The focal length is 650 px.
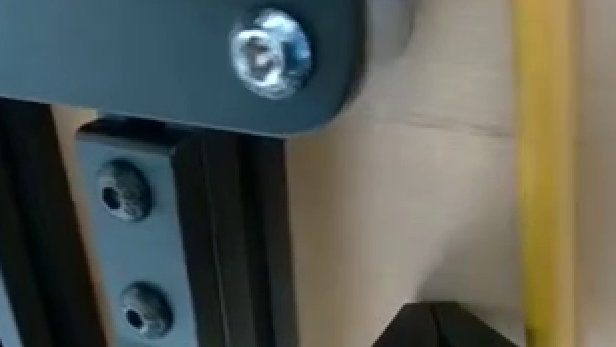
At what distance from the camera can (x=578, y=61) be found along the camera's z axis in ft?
0.271

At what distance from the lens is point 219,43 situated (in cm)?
7.8

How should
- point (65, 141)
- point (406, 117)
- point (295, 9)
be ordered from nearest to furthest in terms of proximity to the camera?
point (295, 9)
point (406, 117)
point (65, 141)

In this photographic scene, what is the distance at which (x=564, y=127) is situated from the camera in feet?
0.276

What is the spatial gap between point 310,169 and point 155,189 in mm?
26

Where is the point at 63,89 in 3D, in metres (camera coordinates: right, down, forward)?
(-0.034, -0.011, 0.093)

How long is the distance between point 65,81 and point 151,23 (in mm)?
19

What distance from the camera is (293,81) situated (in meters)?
0.075

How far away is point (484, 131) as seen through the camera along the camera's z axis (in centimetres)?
9.0

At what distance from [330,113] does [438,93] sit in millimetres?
23

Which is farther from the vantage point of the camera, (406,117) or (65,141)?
(65,141)

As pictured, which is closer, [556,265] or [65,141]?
[556,265]

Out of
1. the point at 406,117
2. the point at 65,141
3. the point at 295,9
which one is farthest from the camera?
the point at 65,141

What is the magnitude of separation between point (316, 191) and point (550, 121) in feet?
0.131

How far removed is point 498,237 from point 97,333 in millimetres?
96

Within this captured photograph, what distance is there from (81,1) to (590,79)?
66mm

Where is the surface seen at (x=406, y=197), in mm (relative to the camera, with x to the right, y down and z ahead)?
(15, 4, 100)

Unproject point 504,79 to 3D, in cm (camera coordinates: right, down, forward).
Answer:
(2.6, -1.3, 8.6)

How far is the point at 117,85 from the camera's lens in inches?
3.45

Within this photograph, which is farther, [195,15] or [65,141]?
[65,141]

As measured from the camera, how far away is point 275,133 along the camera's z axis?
7.9 centimetres

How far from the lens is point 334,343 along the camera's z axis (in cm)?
11.9

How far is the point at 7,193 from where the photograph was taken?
0.423ft
